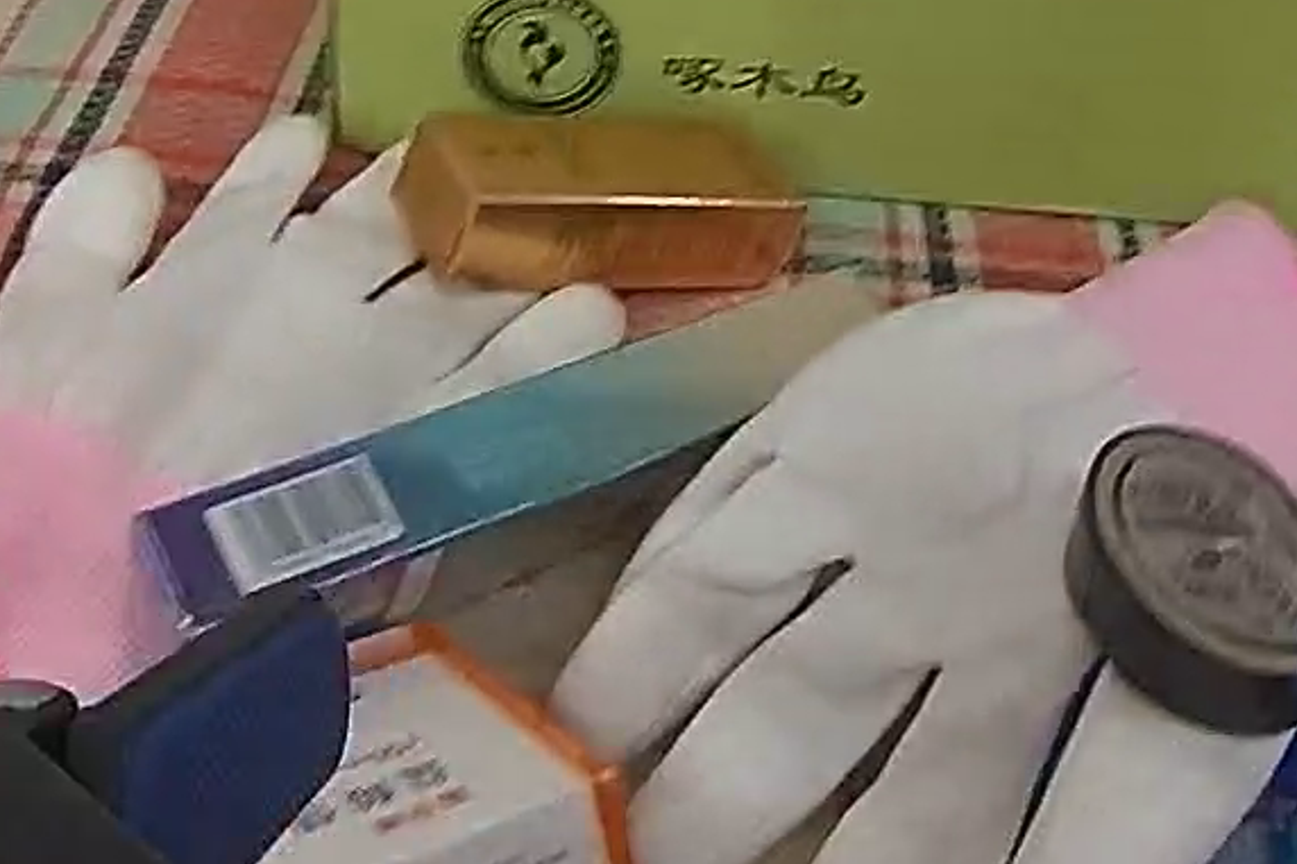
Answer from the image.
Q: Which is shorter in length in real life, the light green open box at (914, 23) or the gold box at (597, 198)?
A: the gold box
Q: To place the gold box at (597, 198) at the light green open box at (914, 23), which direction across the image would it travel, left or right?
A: right
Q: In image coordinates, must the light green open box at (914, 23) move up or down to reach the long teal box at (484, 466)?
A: down
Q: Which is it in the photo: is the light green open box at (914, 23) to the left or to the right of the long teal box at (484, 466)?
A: right
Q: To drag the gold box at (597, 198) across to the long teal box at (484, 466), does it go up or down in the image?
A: down
